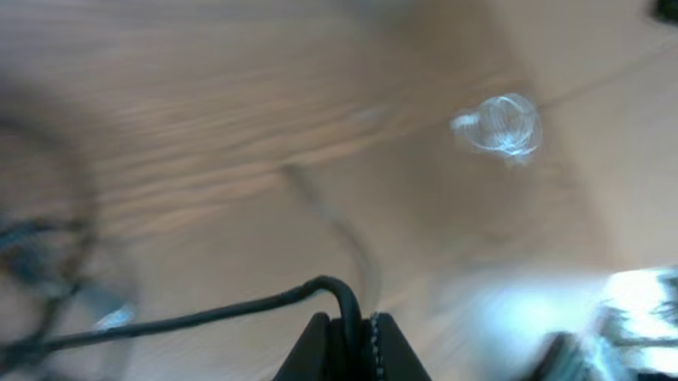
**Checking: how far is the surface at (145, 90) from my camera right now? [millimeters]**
363 mm

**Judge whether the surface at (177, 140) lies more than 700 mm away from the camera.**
No

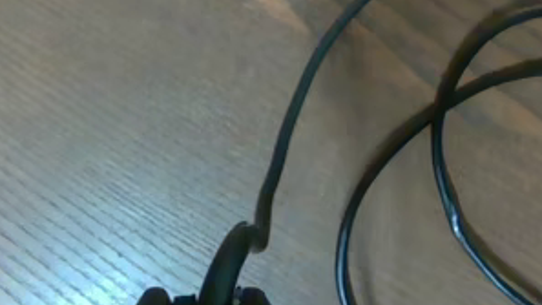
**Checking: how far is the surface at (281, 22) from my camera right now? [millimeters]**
276 mm

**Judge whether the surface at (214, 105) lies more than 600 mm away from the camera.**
No

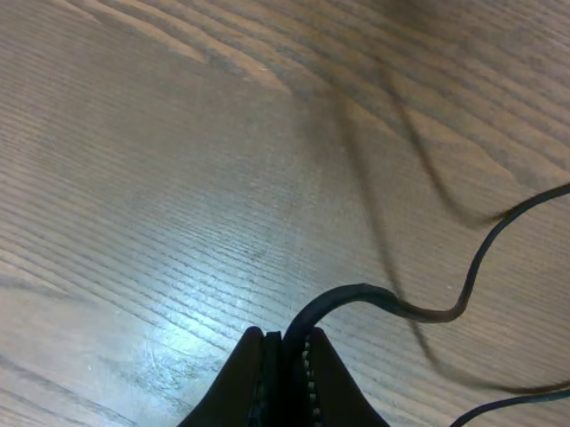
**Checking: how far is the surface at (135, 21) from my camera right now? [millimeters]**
252 mm

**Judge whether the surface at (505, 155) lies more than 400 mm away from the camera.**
No

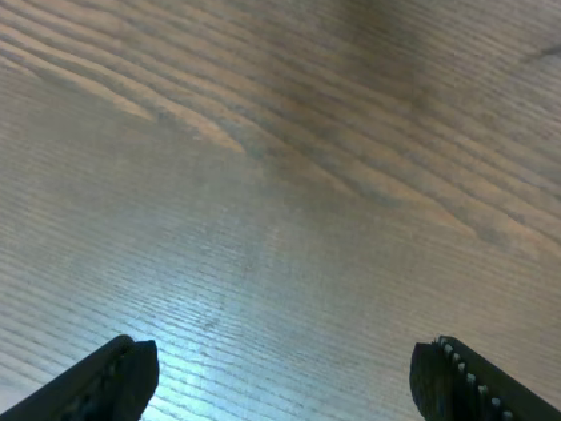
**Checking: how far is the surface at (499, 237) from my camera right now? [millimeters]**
282 mm

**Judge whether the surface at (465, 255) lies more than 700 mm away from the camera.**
No

